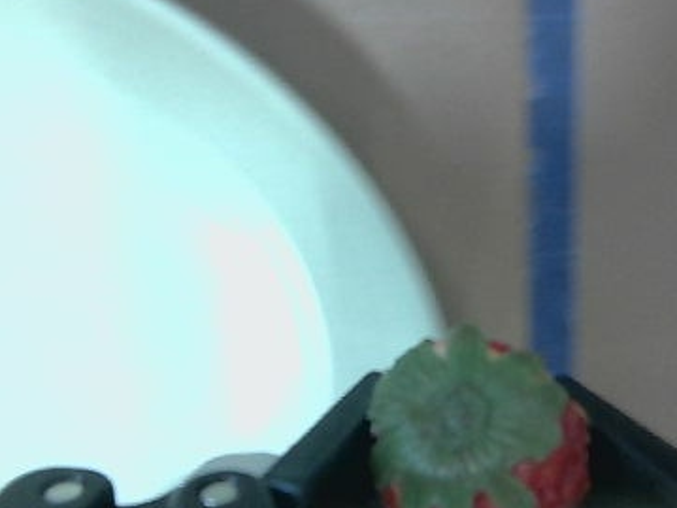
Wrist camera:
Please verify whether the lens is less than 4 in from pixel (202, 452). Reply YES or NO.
NO.
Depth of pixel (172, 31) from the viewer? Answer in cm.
Close to 15.9 cm.
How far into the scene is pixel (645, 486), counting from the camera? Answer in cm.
About 11.5 cm from the camera.
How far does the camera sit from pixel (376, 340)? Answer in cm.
Around 18.2 cm.
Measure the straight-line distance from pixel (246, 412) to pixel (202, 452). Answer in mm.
Roughly 17 mm.
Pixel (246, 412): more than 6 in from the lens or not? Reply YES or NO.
YES.
